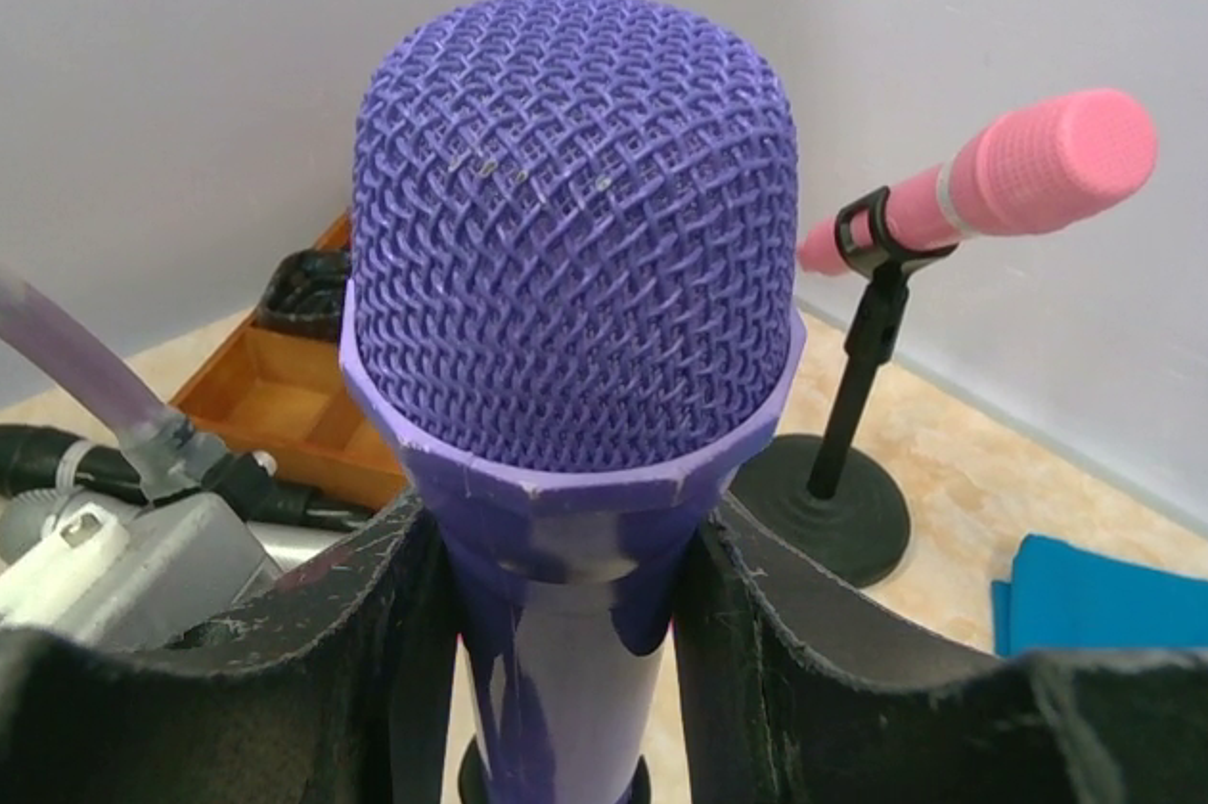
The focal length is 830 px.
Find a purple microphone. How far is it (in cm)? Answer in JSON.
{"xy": [573, 335], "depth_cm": 7.8}
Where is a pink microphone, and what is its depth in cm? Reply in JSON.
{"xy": [1057, 159], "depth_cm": 26.4}
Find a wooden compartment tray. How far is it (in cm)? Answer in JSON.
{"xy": [263, 395], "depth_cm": 52.7}
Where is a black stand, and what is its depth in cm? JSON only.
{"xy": [839, 513], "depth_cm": 46.8}
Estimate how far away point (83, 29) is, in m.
0.505
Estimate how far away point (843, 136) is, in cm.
61.9
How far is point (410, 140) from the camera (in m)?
0.076
